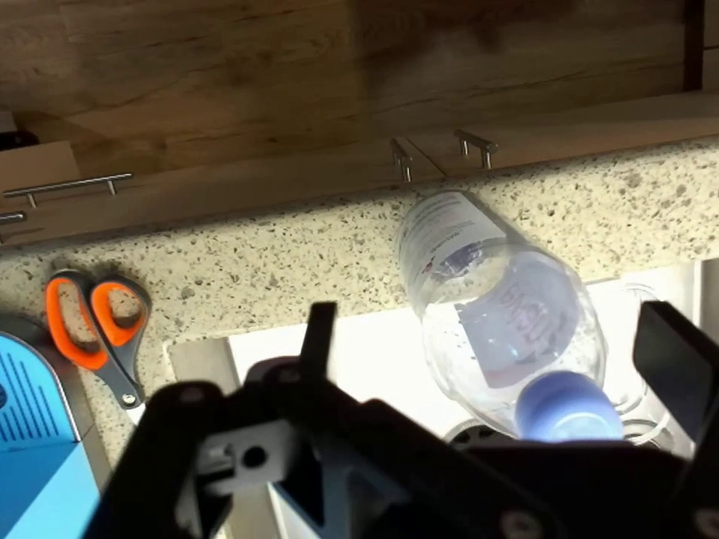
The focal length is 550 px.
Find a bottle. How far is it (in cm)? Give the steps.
Position in the image: (502, 308)
Opposite edges: (425, 347), (588, 298)
Span in pixels = sqrt((588 - 425)**2 + (347 - 298)**2) = 170 px
Real span ~ 7.8 cm
Distance = focal length * real span / span in pixels = 550 * 7.8 / 170 = 25.2 cm
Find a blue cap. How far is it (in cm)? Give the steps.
Position in the image: (566, 412)
Opposite edges: (516, 408), (611, 404)
Span in pixels = sqrt((611 - 516)**2 + (408 - 404)**2) = 95 px
Real span ~ 3.0 cm
Distance = focal length * real span / span in pixels = 550 * 3.0 / 95 = 17.4 cm
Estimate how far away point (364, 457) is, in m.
0.086
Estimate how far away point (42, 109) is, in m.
1.182
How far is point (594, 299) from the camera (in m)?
0.600
